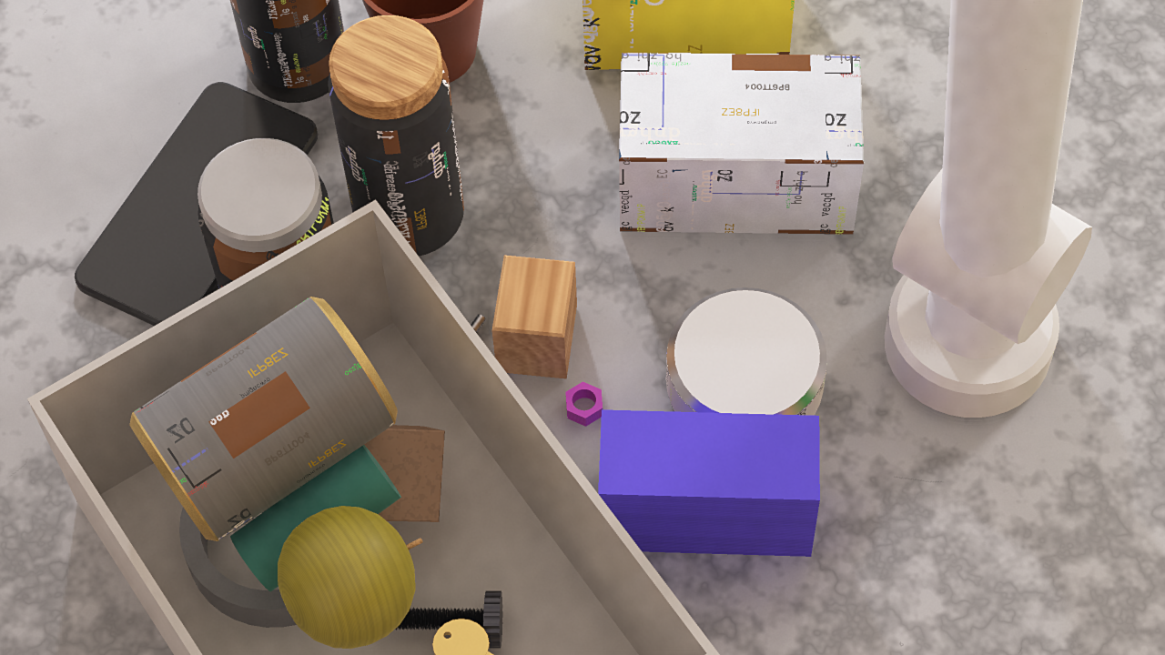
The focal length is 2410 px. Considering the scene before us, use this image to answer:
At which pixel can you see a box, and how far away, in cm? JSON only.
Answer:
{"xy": [740, 143], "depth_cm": 128.9}

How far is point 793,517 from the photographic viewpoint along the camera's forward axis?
1212 millimetres

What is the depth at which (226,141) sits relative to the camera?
4.519ft

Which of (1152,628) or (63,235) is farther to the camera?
(63,235)

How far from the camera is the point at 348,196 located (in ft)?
4.487

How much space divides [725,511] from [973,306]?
161 mm

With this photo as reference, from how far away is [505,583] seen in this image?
124.7cm

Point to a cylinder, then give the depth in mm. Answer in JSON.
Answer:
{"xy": [308, 499], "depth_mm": 1166}

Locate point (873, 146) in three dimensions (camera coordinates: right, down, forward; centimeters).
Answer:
(16.6, -10.3, 137.7)

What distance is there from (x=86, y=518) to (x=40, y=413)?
12.0 cm

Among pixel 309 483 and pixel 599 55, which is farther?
pixel 599 55

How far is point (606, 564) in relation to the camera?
1.183 metres

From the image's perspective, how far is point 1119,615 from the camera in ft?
4.050

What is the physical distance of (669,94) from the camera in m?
1.306

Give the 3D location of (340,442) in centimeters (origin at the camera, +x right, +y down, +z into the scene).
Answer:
(-11.5, 5.5, 114.4)

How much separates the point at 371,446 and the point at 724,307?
0.211 meters

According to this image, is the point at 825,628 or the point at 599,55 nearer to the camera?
the point at 825,628

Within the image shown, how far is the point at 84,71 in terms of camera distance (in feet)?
4.637

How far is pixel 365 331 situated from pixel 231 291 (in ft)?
0.418
